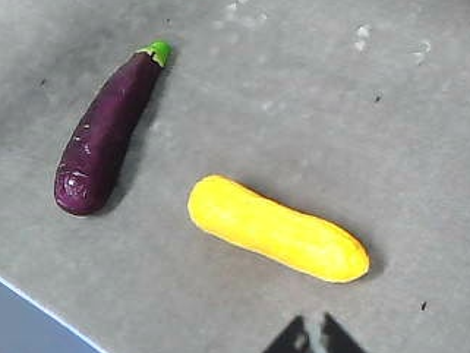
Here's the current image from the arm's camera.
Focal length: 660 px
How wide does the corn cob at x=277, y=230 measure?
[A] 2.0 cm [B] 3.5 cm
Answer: [B] 3.5 cm
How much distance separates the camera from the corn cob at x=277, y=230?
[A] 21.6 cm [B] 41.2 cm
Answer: [B] 41.2 cm
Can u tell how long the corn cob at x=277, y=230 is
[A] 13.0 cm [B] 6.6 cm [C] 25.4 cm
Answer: [A] 13.0 cm
